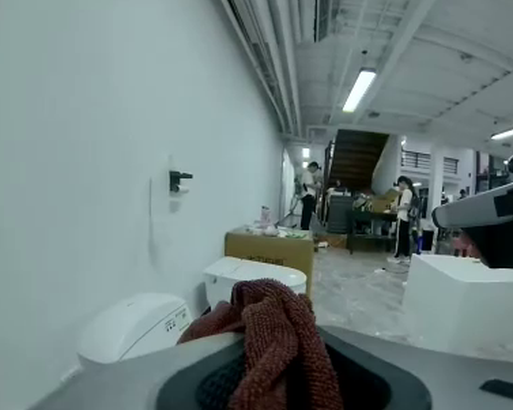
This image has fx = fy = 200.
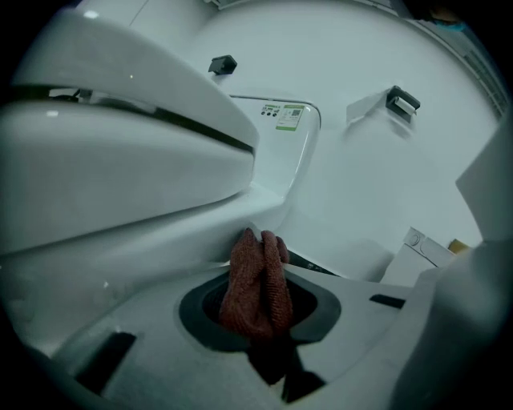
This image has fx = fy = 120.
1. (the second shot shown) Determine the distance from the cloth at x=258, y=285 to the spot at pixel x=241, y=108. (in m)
0.38 m.
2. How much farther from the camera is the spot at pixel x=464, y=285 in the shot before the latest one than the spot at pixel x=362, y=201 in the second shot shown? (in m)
0.37 m.
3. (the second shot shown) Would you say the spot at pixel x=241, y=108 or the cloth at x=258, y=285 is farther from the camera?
The spot at pixel x=241, y=108.
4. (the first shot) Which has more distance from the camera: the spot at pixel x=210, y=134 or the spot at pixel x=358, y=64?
The spot at pixel x=358, y=64.
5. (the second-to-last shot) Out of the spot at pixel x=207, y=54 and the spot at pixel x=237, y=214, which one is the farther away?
The spot at pixel x=237, y=214.
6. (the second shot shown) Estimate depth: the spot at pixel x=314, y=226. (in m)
0.57 m.
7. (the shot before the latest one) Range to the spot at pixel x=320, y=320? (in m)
1.53 m.
